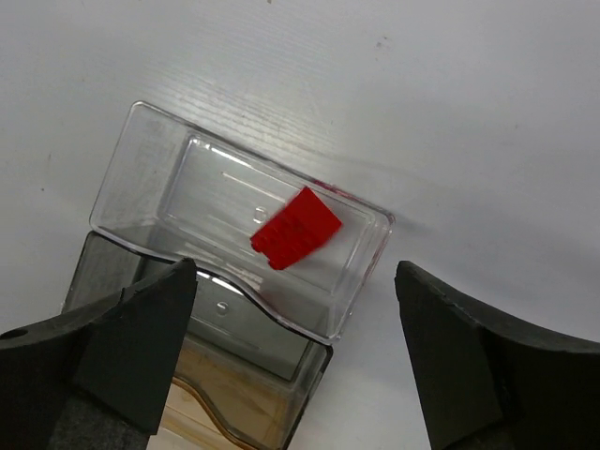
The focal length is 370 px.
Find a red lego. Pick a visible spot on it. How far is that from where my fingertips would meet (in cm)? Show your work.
Where the fingertips would meet: at (294, 269), depth ≈ 14.9 cm
Red lego: at (305, 224), depth ≈ 23.5 cm
Ahead = object depth - fingertip depth = 23.5 - 14.9 = 8.6 cm
Right of the fingertips ≈ 0.4 cm
Down from the fingertips ≈ -1.8 cm
Distance = √(ahead² + right² + down²) = √(8.6² + 0.4² + (-1.8)²) = 8.8 cm
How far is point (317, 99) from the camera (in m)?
0.254
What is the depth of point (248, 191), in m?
0.267
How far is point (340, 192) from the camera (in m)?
0.259
